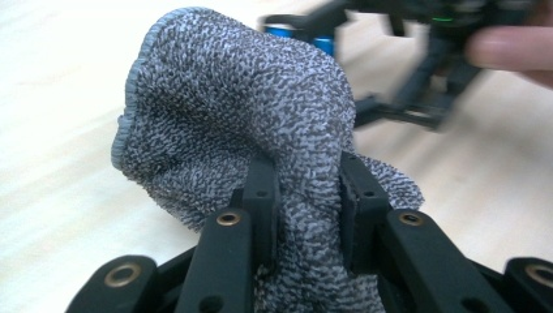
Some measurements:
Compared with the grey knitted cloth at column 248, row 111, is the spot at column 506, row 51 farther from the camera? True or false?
true

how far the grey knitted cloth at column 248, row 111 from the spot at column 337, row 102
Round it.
about 3cm

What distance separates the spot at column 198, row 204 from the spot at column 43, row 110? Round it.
about 19cm

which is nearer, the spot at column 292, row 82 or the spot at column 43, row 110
the spot at column 292, row 82

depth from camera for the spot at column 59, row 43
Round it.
about 24cm

